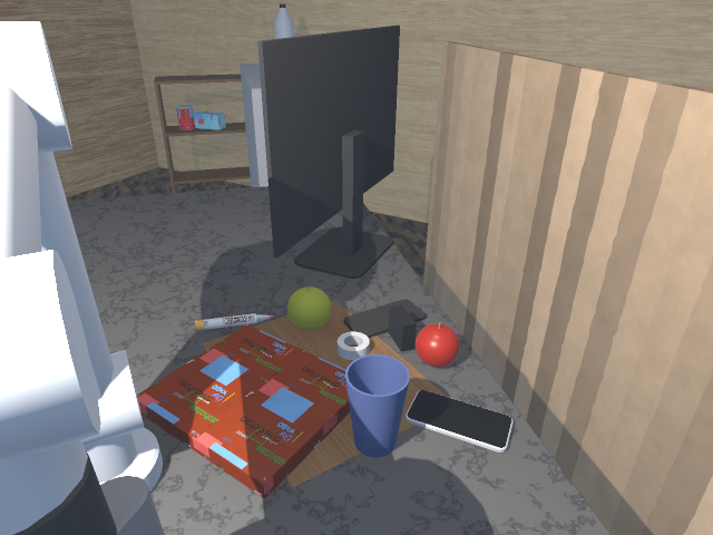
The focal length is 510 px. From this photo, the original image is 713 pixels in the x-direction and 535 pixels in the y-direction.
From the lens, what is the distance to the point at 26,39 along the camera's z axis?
34.8cm

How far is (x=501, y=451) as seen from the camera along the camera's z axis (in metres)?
0.669

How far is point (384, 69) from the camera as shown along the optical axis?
46.21 inches

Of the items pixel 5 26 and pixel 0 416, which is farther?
pixel 5 26

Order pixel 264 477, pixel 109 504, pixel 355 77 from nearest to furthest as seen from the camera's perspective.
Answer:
pixel 109 504 → pixel 264 477 → pixel 355 77

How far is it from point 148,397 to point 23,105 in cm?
48.2

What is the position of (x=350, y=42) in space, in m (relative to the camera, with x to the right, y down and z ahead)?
(-0.012, -0.438, 0.992)

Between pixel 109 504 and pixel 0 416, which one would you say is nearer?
pixel 0 416

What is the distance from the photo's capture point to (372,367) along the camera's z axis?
26.47 inches

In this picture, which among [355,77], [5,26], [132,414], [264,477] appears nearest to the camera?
[5,26]

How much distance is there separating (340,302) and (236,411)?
355 millimetres

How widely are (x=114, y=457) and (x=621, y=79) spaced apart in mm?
962

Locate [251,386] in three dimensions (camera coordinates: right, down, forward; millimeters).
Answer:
(-154, 173, 743)

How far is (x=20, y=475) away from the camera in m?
0.226

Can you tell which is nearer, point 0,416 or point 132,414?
point 0,416

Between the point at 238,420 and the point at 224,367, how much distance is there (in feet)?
0.393

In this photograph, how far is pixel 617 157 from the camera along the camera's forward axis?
0.908m

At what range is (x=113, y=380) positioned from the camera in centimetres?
54.8

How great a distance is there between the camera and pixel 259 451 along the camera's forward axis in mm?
636

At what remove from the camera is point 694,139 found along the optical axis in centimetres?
75.5

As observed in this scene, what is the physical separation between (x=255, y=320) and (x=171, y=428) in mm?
274

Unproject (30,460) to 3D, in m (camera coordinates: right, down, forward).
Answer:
(-0.147, 0.087, 0.229)

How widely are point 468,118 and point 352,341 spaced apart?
33.64 inches
